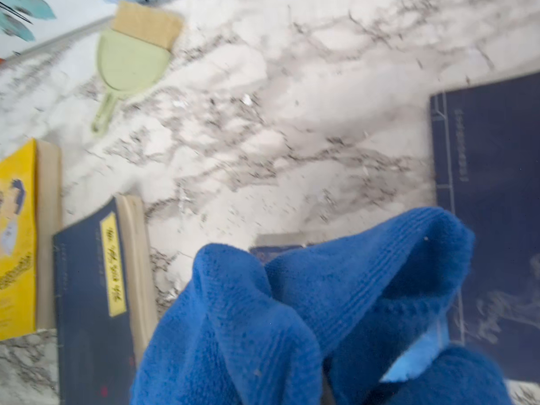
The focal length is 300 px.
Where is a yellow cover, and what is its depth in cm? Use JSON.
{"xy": [1, 318], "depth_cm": 34.0}
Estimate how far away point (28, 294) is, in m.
0.324
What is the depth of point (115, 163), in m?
0.348
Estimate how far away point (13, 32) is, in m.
0.458
